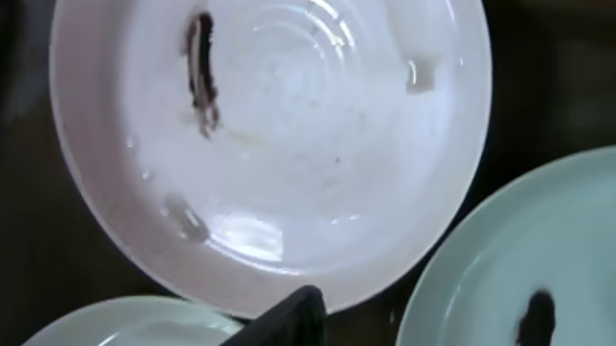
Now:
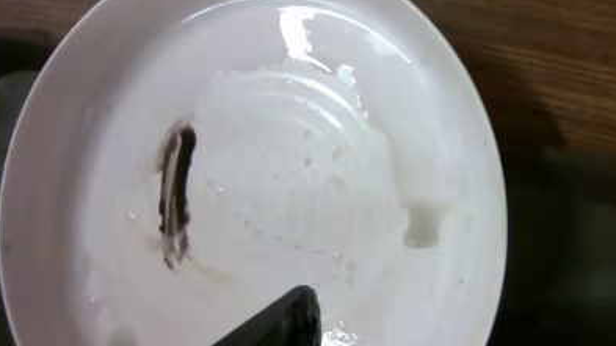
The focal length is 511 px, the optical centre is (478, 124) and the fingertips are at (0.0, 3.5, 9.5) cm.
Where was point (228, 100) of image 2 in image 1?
out of view
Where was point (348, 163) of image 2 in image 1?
[351, 26]
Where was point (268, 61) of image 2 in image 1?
out of view
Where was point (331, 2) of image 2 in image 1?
out of view
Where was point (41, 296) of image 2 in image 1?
[103, 170]
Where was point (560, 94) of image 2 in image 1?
out of view
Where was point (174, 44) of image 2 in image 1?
out of view
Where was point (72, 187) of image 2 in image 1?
[111, 76]
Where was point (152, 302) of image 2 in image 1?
[196, 168]
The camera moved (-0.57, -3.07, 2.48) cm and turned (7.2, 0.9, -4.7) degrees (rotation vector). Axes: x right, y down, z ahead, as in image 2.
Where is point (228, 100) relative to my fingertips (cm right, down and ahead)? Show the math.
Same point in image 1: out of view, so can't triangulate
Depth by eye ≈ 18.8 cm
Right of the camera = (x − centre x) × depth ÷ focal length = (228 − 478) × 18.8 ÷ 511 = -9.2 cm
Down from the camera = (y − centre y) × depth ÷ focal length = (100 − 124) × 18.8 ÷ 511 = -0.9 cm
Offset = (right, down, depth) − fingertips = (-9.2, -0.9, 18.8) − (0.0, 3.5, 9.5) = (-9.2, -4.4, 9.3) cm
Would the fingertips close on that exact spot? no
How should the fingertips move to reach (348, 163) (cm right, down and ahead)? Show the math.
Same point in image 1: (351, 26)
Lens distortion: small
Without the rotation = (351, 26) rotated by (-7.2, -0.9, 4.7) degrees = (350, 81)
Parallax in y = 81 − 163 = -82 px
Pixels from centre = 81 − 124 = -43 px
Depth = (focal length × move down − pixels from centre × move ahead) ÷ parallax = (511 × (-3.07) − (-43) × 2.48) ÷ (-82) = (-1568.77 − (-106.64)) ÷ (-82) = -1462.13 ÷ (-82) = 17.8 cm
Right of the camera = (x − centre x) × depth ÷ focal length = (348 − 478) × 17.8 ÷ 511 = -4.5 cm
Down from the camera = (y − centre y) × depth ÷ focal length = (163 − 124) × 17.8 ÷ 511 = 1.4 cm
Offset = (right, down, depth) − fingertips = (-4.5, 1.4, 17.8) − (0.0, 3.5, 9.5) = (-4.5, -2.1, 8.3) cm
Would the fingertips close on that exact spot? no
